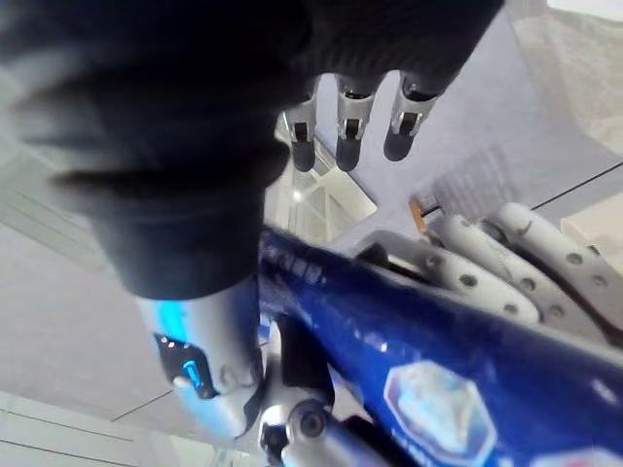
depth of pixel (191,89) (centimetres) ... 5
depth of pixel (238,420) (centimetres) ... 9
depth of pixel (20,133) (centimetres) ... 5
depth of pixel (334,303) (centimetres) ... 8
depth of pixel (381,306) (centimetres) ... 7
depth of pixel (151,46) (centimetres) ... 4
